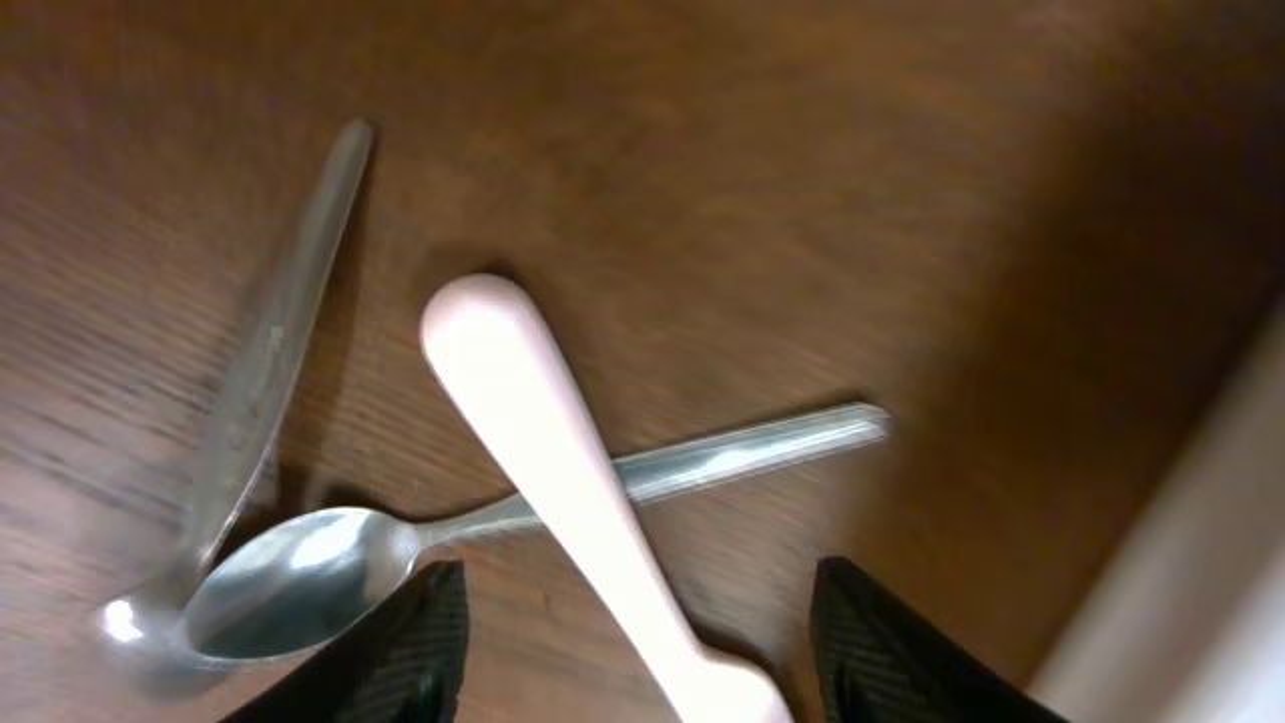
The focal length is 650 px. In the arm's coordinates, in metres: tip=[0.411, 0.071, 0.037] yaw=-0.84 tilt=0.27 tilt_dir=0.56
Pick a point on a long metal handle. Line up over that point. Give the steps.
Long metal handle: pixel (685, 468)
Going straight down, the gripper lands at: (630, 482)
Offset right in the image ≈ 0.012 m
Offset up in the image ≈ 0.003 m
Image right, in the arm's axes = (cos(yaw), sin(yaw)) = (cos(-0.84), sin(-0.84)) = (0.667, -0.745)
Image up, in the arm's axes = (-sin(yaw), cos(yaw)) = (0.745, 0.667)
Move = offset right · image right + offset up · image up = 0.012 · (0.667, -0.745) + 0.003 · (0.745, 0.667) = (0.010, -0.007) m
Goal = tip + move = (0.411, 0.071) + (0.010, -0.007) = (0.421, 0.064) m
Length of the move = √(0.010² + (-0.007)²) = 0.012 m
Lined up already (within 0.02 m)? 0.012 < 0.02, so yes
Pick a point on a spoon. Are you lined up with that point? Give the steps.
Spoon: pixel (492, 354)
Going straight down, the gripper lands at: (630, 482)
Offset right in the image ≈ -0.027 m
Offset up in the image ≈ 0.028 m
Image right, in the arm's axes = (cos(yaw), sin(yaw)) = (cos(-0.84), sin(-0.84)) = (0.667, -0.745)
Image up, in the arm's axes = (-sin(yaw), cos(yaw)) = (0.745, 0.667)
Move = offset right · image right + offset up · image up = -0.027 · (0.667, -0.745) + 0.028 · (0.745, 0.667) = (0.003, 0.039) m
Goal = tip + move = (0.411, 0.071) + (0.003, 0.039) = (0.414, 0.110) m
Length of the move = √(0.003² + 0.039²) = 0.039 m
Lined up (within 0.02 m)? 0.039 ≥ 0.02, so no
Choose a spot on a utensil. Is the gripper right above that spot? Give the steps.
Utensil: pixel (135, 619)
Going straight down, the gripper lands at: (630, 482)
Offset right in the image ≈ -0.107 m
Offset up in the image ≈ -0.031 m
Image right, in the arm's axes = (cos(yaw), sin(yaw)) = (cos(-0.84), sin(-0.84)) = (0.667, -0.745)
Image up, in the arm's axes = (-sin(yaw), cos(yaw)) = (0.745, 0.667)
Move = offset right · image right + offset up · image up = -0.107 · (0.667, -0.745) + (-0.031) · (0.745, 0.667) = (-0.094, 0.059) m
Goal = tip + move = (0.411, 0.071) + (-0.094, 0.059) = (0.317, 0.130) m
Length of the move = √((-0.094)² + 0.059²) = 0.111 m
Lined up (within 0.02 m)? 0.111 ≥ 0.02, so no
